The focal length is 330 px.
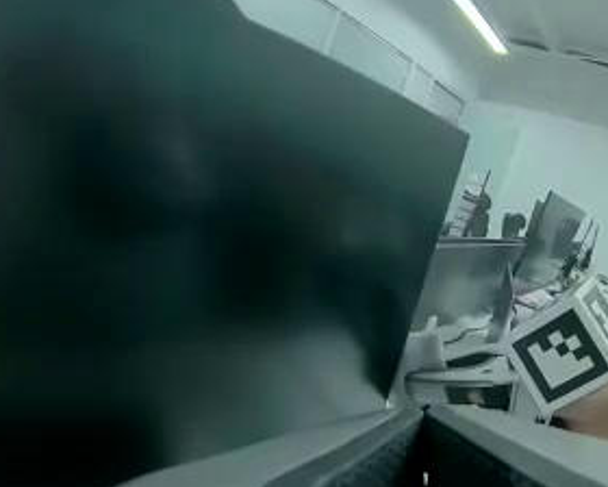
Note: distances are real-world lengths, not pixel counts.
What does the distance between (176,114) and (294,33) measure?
299.9 centimetres

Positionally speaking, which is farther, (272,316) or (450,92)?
(450,92)

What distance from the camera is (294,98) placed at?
0.578 feet

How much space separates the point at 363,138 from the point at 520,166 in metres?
4.606

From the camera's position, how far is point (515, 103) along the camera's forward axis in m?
3.761

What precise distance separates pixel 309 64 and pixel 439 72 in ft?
14.386

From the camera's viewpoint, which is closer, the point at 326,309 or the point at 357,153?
the point at 357,153

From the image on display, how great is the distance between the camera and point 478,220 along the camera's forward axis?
2.440m

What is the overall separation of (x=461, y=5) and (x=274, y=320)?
357.0cm

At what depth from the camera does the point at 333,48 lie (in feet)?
9.380

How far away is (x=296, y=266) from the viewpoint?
214 mm

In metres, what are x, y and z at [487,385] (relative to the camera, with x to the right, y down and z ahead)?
(0.133, 0.111, 0.209)

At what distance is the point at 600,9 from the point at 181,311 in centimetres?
448.0

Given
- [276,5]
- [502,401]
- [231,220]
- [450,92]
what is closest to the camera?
[231,220]

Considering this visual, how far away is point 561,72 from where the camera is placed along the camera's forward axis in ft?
10.782

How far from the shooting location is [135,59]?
0.137 meters

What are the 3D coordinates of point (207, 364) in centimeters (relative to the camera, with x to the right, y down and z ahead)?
(-6.2, 7.3, 20.5)

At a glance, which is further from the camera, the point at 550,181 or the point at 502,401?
the point at 550,181

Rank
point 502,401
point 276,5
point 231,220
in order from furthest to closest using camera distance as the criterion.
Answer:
1. point 276,5
2. point 502,401
3. point 231,220

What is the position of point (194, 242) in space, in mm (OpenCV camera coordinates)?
(-57, -1, 178)

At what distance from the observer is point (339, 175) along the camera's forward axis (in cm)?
20.7

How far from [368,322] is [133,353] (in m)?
0.171

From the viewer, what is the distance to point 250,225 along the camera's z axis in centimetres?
19.0
